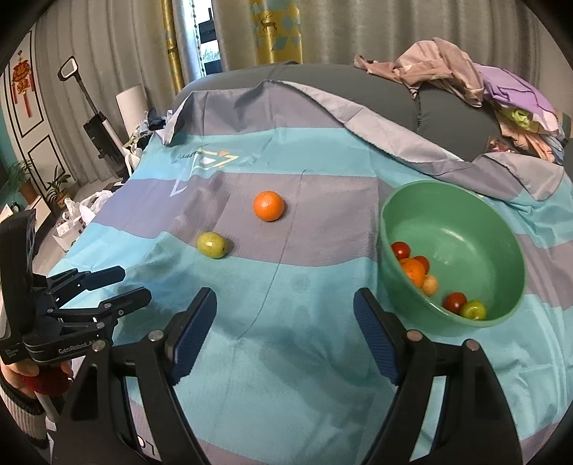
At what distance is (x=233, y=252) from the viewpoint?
29.7 centimetres

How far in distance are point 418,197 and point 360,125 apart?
0.29 metres

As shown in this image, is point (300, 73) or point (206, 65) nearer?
point (300, 73)

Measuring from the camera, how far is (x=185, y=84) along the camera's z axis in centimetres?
80.7

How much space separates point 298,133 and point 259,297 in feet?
1.41

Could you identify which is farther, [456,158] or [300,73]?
[300,73]

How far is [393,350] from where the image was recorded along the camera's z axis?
65 millimetres

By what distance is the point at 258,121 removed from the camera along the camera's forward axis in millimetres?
547

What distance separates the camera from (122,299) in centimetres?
14.1

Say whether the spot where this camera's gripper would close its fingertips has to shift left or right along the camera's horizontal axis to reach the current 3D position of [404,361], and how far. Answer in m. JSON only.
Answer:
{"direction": "right", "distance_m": 0.040}

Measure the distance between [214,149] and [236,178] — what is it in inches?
8.50

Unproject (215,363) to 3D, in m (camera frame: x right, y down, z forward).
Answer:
(-0.069, 0.124, 0.175)

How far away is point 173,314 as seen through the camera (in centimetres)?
20.8

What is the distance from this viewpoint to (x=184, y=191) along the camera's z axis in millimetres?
404

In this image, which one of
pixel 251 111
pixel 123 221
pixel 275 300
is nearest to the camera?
pixel 275 300

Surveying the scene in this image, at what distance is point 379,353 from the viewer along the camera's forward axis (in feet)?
0.25

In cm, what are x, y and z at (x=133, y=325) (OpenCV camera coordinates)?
(-18.9, 11.1, 20.2)

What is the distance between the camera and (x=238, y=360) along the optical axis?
174 mm

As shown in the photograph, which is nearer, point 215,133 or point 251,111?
point 251,111

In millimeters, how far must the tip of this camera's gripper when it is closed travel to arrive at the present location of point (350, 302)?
102

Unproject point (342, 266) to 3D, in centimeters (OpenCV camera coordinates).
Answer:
(6.2, 3.7, 24.4)

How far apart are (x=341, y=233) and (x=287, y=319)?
5.15 inches

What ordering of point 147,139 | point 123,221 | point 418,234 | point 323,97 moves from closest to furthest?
point 418,234
point 123,221
point 323,97
point 147,139

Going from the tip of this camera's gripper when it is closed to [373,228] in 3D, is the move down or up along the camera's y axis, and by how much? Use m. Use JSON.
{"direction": "up", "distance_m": 0.044}

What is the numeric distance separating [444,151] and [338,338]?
0.47 m

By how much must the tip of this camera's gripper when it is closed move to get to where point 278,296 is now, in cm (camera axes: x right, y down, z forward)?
(-1.2, 3.4, 11.5)

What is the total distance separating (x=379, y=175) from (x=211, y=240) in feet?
1.03
